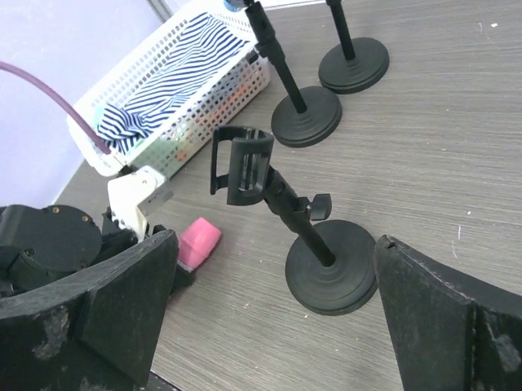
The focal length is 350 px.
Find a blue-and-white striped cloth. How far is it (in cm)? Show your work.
Location: (207, 45)
Endpoints: (104, 140), (225, 26)
Apparent size = sqrt((225 - 104)^2 + (140 - 26)^2) = 166 px
Real size ≈ 28.7 cm
Depth = focal length * real size / apparent size = 350 * 28.7 / 166 = 60.5 cm
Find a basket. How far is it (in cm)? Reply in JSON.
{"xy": [164, 151], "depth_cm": 53.7}
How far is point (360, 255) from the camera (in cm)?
38.8
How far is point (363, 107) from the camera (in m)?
0.513
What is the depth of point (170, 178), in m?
0.599
